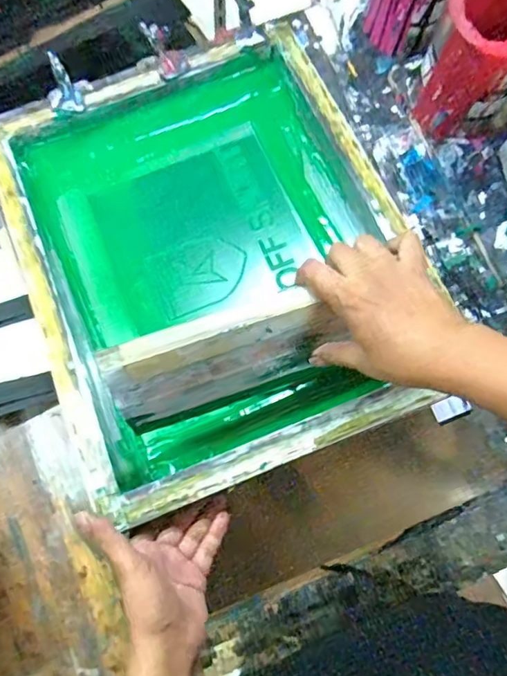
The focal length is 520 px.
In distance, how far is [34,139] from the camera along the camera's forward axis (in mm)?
636

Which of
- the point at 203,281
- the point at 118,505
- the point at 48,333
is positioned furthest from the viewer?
the point at 203,281

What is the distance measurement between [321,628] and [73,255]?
0.505 meters

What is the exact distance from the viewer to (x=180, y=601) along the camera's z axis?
17.00 inches

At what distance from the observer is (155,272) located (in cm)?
62.1

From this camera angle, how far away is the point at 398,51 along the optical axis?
0.702 m

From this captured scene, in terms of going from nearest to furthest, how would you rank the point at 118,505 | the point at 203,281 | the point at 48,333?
1. the point at 118,505
2. the point at 48,333
3. the point at 203,281

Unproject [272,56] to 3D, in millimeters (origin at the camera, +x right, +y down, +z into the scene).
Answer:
(23, -352, 669)

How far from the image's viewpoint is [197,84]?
2.179 feet

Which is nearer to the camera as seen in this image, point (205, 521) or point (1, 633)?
point (205, 521)

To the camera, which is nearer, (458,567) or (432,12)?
(458,567)

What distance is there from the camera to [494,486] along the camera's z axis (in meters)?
0.596

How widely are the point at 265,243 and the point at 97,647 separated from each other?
1.593 feet

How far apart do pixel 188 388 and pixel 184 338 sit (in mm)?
57

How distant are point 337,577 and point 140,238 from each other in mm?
451

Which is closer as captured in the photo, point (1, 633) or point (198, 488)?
point (198, 488)

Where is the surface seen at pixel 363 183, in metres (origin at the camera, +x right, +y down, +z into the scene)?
(0.123, -0.173, 0.595)

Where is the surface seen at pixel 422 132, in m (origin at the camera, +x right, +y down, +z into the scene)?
(0.216, -0.262, 0.680)

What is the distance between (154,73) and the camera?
665 millimetres

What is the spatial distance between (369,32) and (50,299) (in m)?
0.544

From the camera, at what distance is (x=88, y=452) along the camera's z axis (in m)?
0.494

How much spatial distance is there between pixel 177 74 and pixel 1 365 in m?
0.417

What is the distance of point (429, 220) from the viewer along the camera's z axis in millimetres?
664
